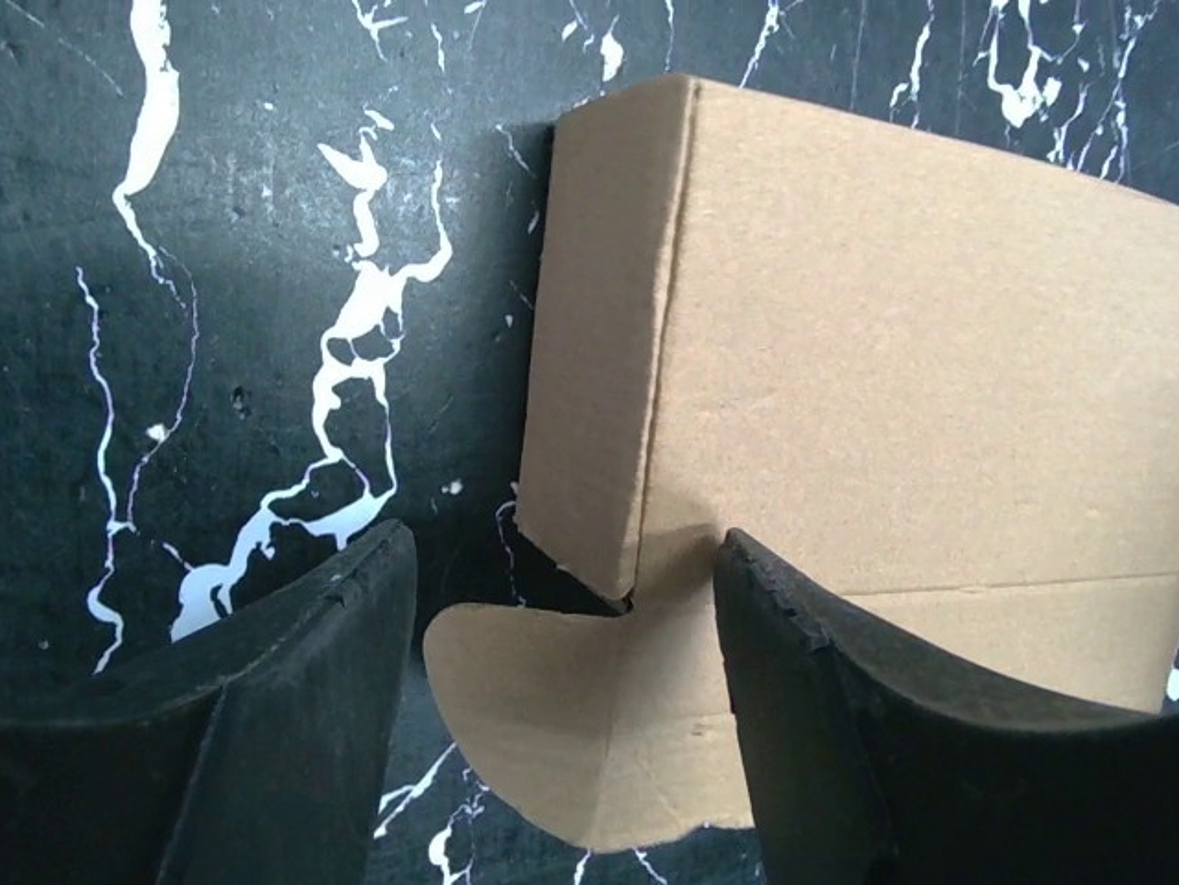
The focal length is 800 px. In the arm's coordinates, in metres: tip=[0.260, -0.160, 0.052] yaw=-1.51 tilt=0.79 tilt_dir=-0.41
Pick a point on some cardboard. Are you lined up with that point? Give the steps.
Cardboard: at (894, 340)
Where the gripper would land if lowered vertically: (491, 497)
Error right in the picture ~ 0.064 m
Error up in the picture ~ 0.037 m
Picture right, in the arm's axes = (cos(yaw), sin(yaw)) = (cos(-1.51), sin(-1.51)) = (0.061, -0.998)
Picture up, in the arm's axes = (-sin(yaw), cos(yaw)) = (0.998, 0.061)
Move = error right * picture right + error up * picture up = 0.064 * (0.061, -0.998) + 0.037 * (0.998, 0.061) = (0.041, -0.062) m
Goal = tip + move = (0.260, -0.160) + (0.041, -0.062) = (0.301, -0.222) m
Distance to move = sqrt(0.041**2 + (-0.062)**2) = 0.074 m
Lined up (within 0.02 m)? 0.074 >= 0.02, so no
